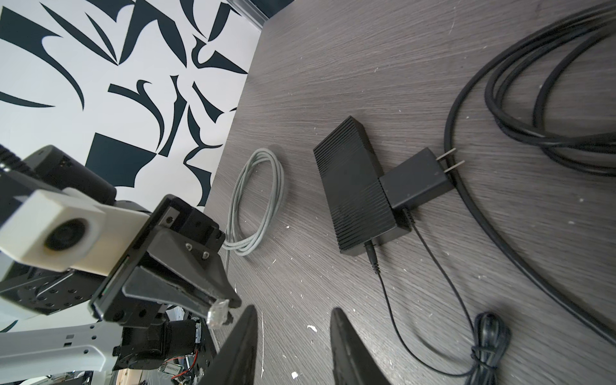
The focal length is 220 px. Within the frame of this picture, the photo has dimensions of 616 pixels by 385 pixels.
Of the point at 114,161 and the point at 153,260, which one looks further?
the point at 114,161

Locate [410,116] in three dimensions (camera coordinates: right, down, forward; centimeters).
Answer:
(12.5, -7.9, 23.4)

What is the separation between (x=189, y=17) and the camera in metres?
0.596

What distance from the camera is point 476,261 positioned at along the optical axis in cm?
16.5

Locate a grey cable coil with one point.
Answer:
[257,200]

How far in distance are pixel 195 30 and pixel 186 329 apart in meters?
0.717

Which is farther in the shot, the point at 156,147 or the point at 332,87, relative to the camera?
the point at 156,147

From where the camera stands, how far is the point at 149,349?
38.3 cm

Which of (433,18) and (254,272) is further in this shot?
(254,272)

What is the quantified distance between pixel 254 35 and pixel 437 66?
0.656m

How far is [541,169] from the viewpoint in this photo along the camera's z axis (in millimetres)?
151

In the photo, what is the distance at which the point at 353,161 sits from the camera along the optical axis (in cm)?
24.4

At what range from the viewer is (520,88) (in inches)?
6.70

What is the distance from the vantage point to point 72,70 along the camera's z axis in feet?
1.631

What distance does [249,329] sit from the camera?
78mm

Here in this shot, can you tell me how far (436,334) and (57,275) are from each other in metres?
0.373

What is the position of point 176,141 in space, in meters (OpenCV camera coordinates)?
(-0.355, -0.148, 0.650)

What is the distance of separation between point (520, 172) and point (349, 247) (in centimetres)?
14.3
